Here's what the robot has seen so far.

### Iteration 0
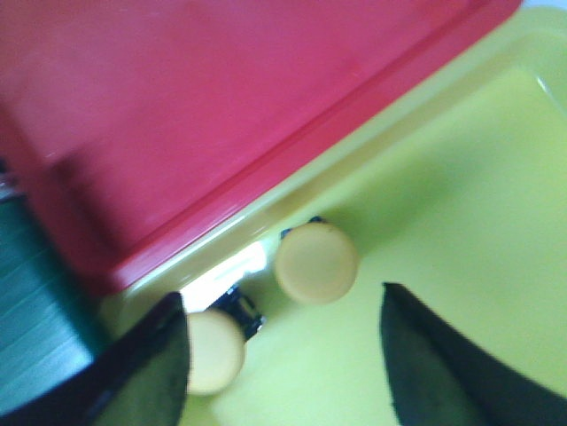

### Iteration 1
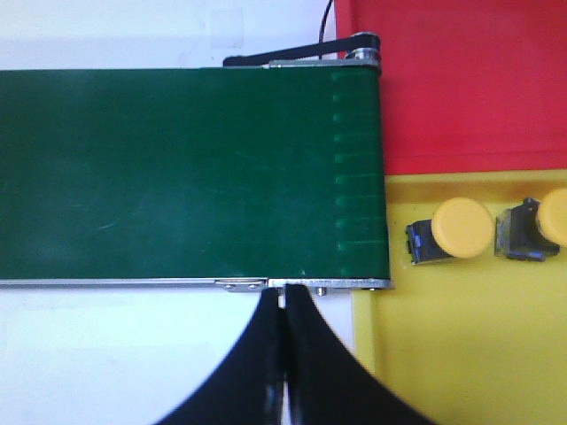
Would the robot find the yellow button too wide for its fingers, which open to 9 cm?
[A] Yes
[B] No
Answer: B
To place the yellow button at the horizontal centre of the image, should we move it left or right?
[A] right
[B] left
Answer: B
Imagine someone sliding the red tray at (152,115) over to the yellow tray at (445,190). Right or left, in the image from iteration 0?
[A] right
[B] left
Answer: A
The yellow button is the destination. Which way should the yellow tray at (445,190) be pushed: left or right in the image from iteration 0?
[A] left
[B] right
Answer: A
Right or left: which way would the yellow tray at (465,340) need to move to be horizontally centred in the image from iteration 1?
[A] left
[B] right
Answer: A
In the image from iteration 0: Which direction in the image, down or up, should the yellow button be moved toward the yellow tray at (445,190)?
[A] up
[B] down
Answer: A
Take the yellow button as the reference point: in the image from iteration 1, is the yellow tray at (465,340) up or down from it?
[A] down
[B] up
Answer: A
